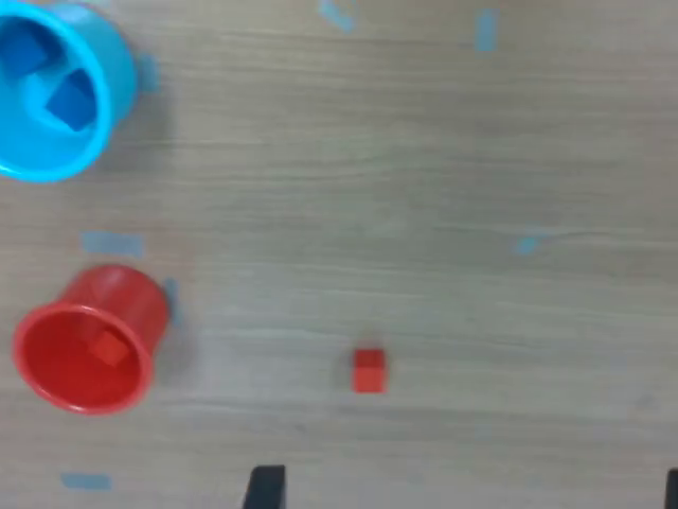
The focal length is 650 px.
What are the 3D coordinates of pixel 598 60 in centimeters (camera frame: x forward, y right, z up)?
(41.0, 16.3, 12.2)

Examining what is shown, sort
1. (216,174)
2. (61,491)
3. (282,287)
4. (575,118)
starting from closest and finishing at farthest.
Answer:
(575,118)
(216,174)
(282,287)
(61,491)

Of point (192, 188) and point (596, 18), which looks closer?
point (596, 18)

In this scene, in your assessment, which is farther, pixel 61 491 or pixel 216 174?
pixel 61 491

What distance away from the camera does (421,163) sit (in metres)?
0.446

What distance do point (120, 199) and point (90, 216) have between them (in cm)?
2.8

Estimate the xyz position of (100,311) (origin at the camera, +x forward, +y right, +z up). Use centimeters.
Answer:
(42.8, -15.6, -3.6)

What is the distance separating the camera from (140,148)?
17.69 inches

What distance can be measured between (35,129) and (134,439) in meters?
0.290

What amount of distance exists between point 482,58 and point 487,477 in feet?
1.214

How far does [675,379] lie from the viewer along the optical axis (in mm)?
525

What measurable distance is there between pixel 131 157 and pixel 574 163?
30.4cm

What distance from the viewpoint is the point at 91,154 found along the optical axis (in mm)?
373

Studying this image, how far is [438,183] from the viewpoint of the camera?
453 millimetres

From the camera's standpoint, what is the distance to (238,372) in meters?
0.540

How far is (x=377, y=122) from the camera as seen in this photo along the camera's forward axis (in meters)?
0.434

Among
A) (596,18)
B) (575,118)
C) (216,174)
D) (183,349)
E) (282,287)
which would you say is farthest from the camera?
(183,349)

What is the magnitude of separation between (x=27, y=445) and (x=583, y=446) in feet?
1.615

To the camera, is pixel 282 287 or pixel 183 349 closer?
pixel 282 287

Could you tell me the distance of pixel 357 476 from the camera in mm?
592

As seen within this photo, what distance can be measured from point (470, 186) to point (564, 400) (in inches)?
8.33

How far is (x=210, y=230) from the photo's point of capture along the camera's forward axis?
0.478m

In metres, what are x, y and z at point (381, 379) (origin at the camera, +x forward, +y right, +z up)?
(0.505, 0.034, -0.096)
